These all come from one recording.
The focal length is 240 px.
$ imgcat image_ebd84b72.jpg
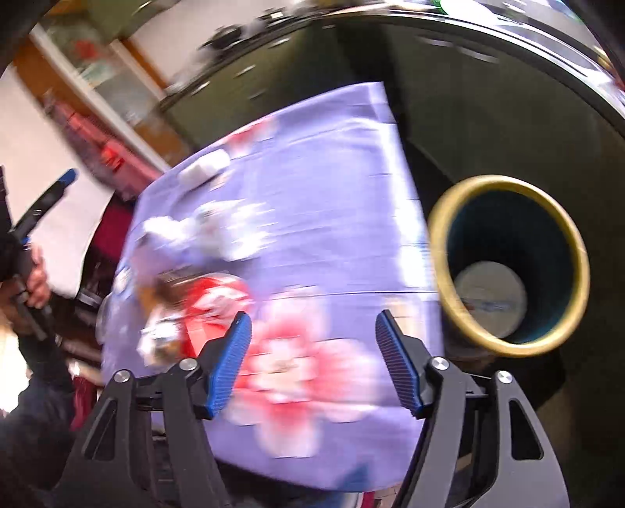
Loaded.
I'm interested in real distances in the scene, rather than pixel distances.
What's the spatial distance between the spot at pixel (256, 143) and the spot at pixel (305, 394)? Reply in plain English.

0.410m or so.

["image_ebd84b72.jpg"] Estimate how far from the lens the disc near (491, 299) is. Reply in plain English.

Roughly 0.303m.

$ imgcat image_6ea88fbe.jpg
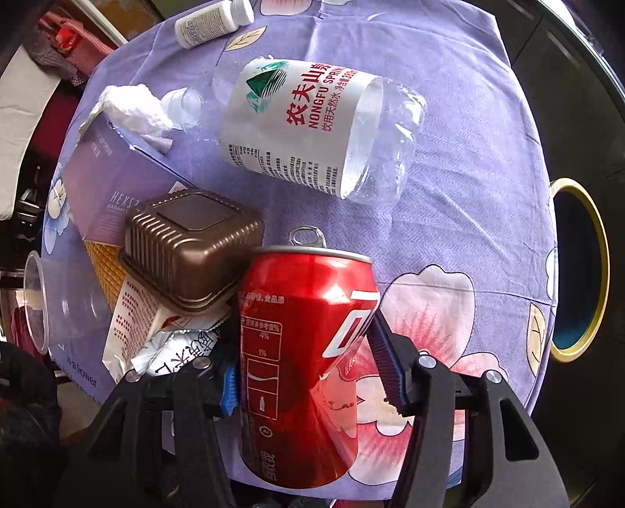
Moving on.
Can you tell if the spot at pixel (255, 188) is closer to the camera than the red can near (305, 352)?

No

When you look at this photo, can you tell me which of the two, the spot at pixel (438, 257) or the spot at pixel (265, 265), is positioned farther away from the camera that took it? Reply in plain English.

The spot at pixel (438, 257).

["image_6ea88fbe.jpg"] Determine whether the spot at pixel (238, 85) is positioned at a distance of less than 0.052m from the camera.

No

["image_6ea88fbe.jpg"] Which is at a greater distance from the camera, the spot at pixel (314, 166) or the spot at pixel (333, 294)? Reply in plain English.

The spot at pixel (314, 166) lies farther out.

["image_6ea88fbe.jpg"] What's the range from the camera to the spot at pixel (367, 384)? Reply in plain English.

I'd estimate 0.133m.

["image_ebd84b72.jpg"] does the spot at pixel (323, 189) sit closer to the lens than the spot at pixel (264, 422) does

No

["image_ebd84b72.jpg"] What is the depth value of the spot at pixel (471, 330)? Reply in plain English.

Approximately 0.189m.

